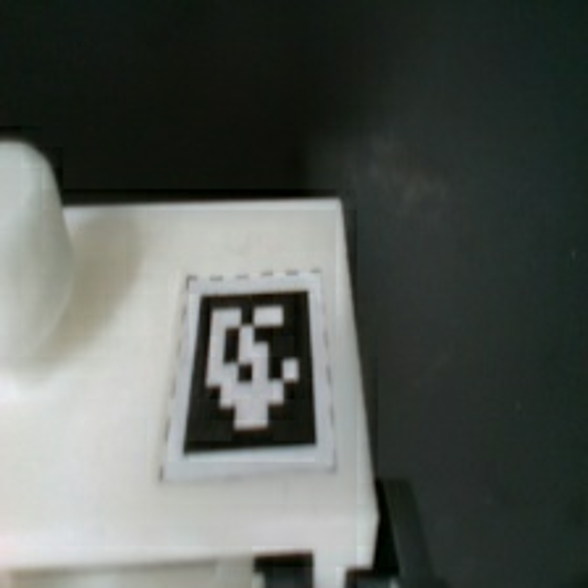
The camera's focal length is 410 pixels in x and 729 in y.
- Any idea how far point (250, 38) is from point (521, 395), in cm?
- Approximately 9.8 centimetres.
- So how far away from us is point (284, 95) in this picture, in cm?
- Approximately 9.7 centimetres.
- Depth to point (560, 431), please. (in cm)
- Approximately 13.1 centimetres.
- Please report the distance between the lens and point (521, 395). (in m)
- Approximately 0.126 metres.
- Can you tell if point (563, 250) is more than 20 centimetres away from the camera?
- No.
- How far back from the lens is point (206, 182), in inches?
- Approximately 4.2 inches.
